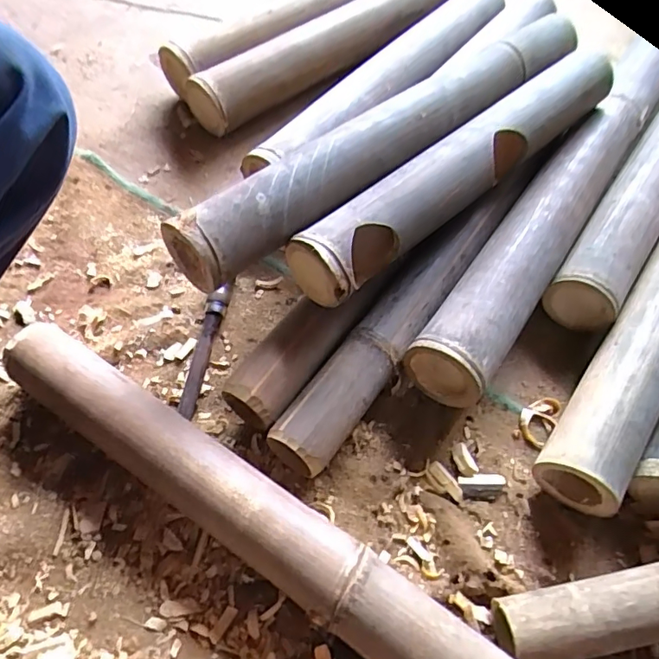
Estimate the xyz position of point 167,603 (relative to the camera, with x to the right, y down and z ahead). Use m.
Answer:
(-0.132, 0.222, 0.426)

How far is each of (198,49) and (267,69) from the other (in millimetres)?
112

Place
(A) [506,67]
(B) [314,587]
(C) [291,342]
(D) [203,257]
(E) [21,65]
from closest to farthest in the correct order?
(E) [21,65]
(B) [314,587]
(D) [203,257]
(C) [291,342]
(A) [506,67]

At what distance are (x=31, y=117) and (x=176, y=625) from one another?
382 mm

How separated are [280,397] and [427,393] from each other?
0.496ft

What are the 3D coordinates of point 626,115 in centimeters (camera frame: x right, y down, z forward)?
(38.3, -27.6, 67.7)

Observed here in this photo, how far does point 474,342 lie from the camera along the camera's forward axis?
47.3 cm

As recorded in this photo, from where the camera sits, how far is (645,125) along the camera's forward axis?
2.280ft

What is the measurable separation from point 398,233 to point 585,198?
0.809ft

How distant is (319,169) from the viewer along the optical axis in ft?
1.63

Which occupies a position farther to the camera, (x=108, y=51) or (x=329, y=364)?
(x=108, y=51)

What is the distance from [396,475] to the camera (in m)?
0.49

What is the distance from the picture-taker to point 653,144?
65.0 cm

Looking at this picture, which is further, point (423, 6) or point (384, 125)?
point (423, 6)

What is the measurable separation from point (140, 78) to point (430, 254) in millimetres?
514

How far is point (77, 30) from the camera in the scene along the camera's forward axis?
816 mm

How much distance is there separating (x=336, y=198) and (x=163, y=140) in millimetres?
327

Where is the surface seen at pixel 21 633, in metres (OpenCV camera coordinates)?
(-0.243, 0.240, 0.414)

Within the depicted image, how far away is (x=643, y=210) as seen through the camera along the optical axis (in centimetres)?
58.5

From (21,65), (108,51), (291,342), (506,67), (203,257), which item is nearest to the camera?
(21,65)

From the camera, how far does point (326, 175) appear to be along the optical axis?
503 mm

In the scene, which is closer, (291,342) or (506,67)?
(291,342)

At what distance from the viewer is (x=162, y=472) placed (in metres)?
0.43
